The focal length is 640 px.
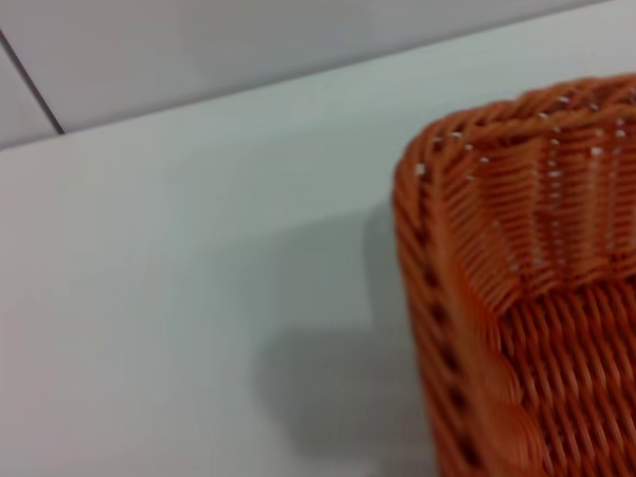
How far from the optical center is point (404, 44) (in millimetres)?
463

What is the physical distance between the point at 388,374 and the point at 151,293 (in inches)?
5.80

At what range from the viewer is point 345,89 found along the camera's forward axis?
0.454 metres

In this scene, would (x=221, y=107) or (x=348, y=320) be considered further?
(x=221, y=107)

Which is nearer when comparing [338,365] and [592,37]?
[338,365]

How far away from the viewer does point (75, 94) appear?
1.462 ft

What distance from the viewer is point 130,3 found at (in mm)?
396

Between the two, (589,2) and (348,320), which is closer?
(348,320)

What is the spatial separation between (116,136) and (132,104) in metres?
0.027

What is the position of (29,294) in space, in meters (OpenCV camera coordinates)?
(-0.174, 0.034, 0.391)

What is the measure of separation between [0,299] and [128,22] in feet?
0.616

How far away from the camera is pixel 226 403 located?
0.338 metres

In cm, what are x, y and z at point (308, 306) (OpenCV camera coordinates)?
(-0.5, 3.8, 36.4)

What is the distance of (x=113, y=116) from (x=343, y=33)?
0.174 meters

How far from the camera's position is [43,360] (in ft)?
1.200

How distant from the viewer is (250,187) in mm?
415

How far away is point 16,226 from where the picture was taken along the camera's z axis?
42.2 centimetres

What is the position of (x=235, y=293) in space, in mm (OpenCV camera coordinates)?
(-48, 32, 374)

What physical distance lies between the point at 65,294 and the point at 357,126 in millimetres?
213

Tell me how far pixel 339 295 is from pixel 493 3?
238 mm

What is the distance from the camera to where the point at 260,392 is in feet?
1.112
